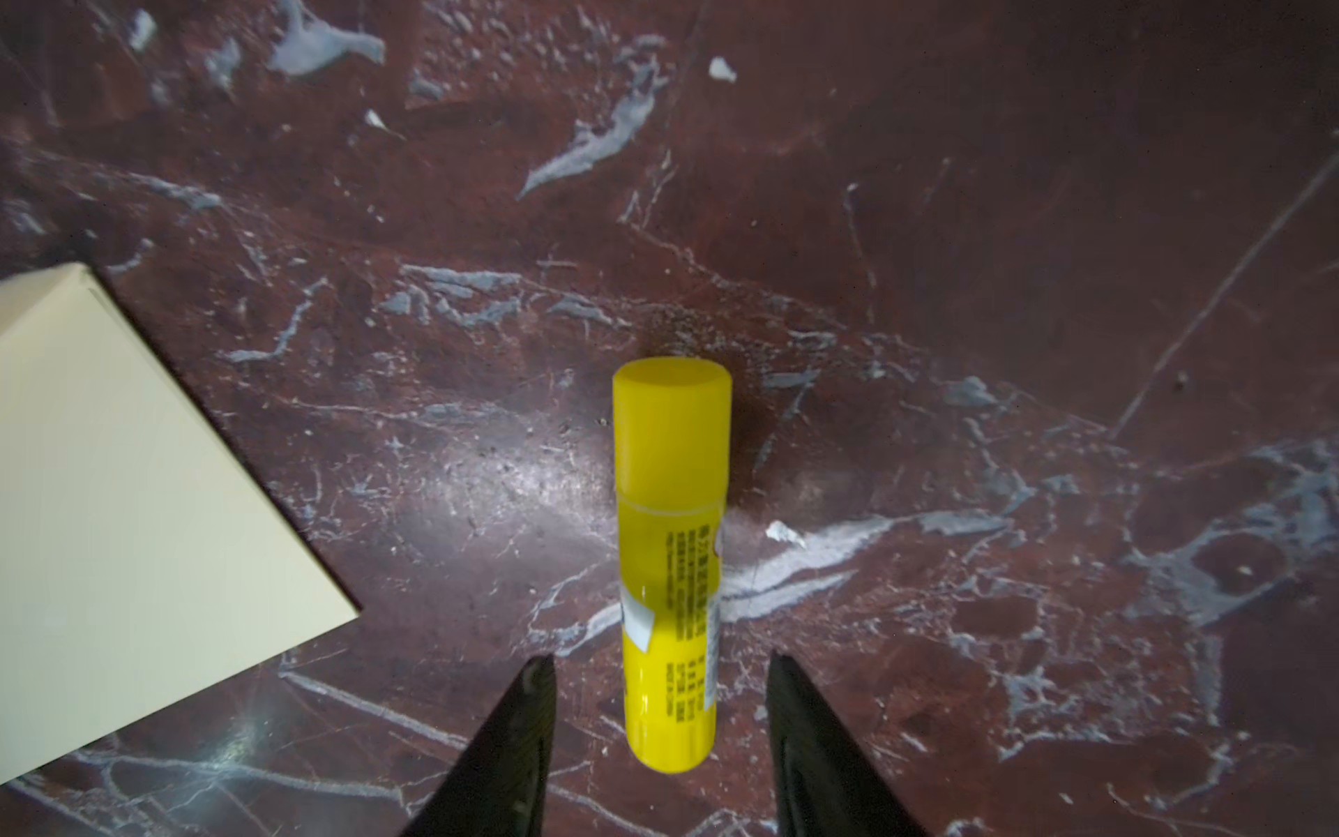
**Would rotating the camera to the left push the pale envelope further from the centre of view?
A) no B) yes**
A

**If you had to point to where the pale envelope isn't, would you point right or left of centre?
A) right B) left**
A

